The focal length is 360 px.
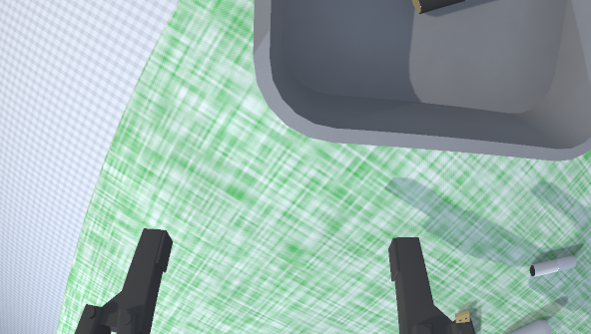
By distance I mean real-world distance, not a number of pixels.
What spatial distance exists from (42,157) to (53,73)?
276 millimetres

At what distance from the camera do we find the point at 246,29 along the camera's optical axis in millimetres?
186

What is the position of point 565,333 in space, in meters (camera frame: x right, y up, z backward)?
(0.293, -0.180, -0.289)

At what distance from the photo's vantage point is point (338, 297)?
0.267 metres

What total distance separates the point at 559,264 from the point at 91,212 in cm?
37.6

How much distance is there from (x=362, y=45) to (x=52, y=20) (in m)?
0.928

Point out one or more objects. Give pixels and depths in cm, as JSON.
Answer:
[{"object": "bin", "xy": [449, 60], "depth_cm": 18.3}]

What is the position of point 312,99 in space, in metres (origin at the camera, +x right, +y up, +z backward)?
(0.009, 0.034, -0.179)

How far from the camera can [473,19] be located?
171mm

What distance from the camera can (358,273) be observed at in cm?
25.5

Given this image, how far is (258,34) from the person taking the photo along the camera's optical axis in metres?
0.132

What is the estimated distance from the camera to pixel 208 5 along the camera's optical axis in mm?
181

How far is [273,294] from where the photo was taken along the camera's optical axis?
0.270m

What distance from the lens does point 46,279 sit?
1.169 meters

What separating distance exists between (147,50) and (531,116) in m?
0.808
